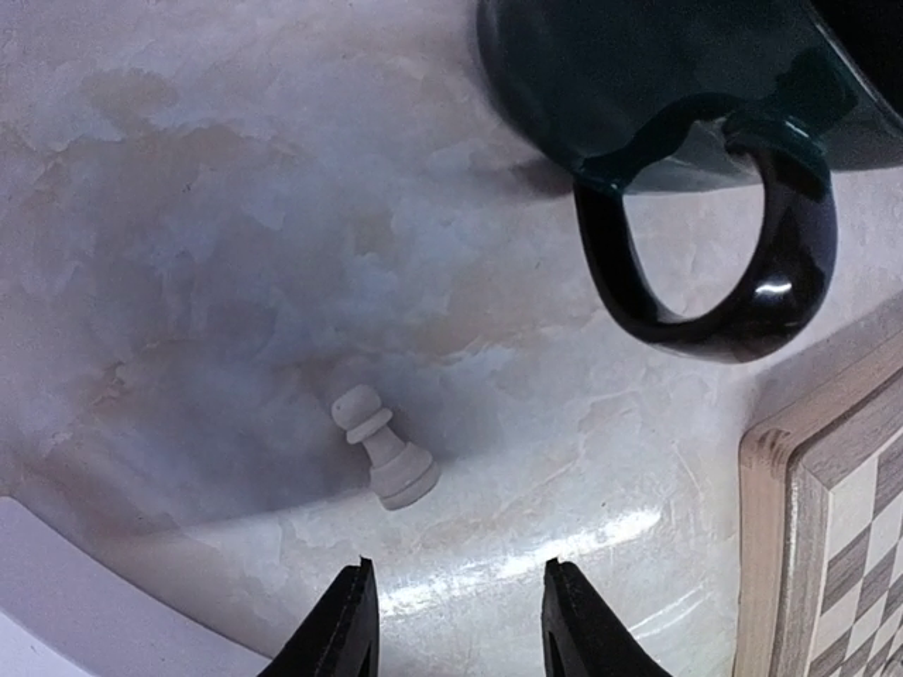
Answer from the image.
Compared with the jaws, is the dark mug on the left or the right?
right
Would you need to slide right to line up with the pawn? Yes or no?
no
How much up-down offset separates the dark mug from the TCP's approach line in the tool frame?
0.092 m up
